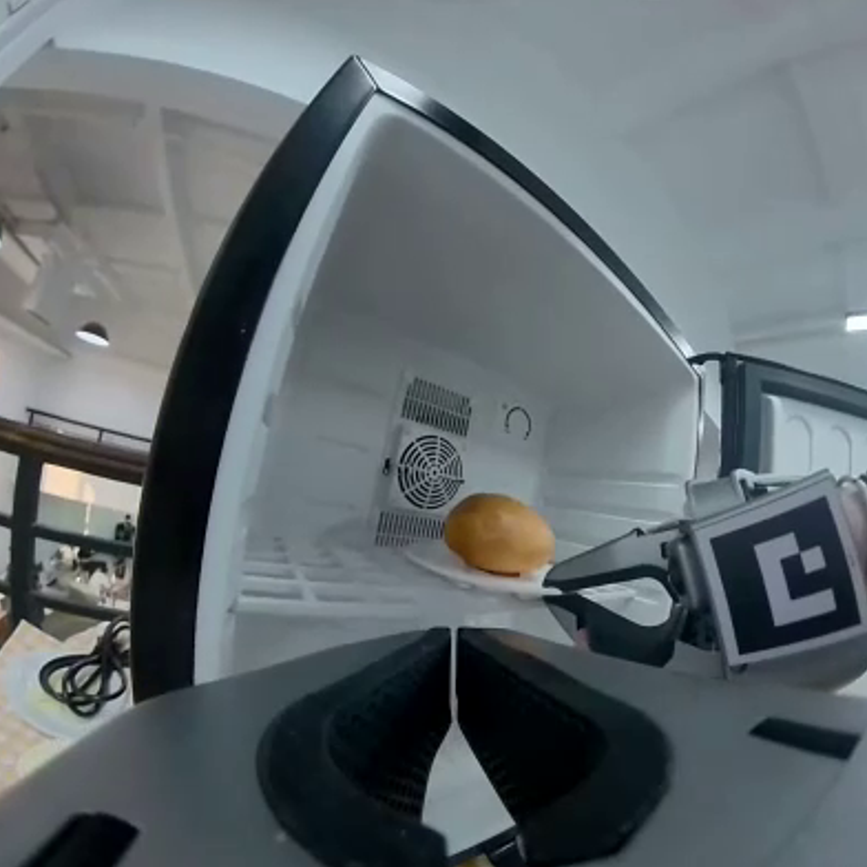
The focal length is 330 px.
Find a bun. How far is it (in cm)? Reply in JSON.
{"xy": [500, 536], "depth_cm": 25.6}
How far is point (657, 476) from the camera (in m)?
0.323
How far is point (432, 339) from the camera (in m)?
0.344
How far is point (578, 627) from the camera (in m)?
0.195
